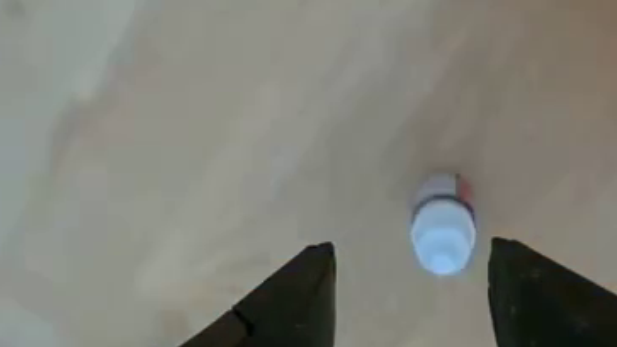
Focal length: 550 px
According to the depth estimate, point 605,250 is 17.5 cm from the camera.
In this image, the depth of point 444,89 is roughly 17.3 cm.
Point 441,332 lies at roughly 19.7 cm from the camera.
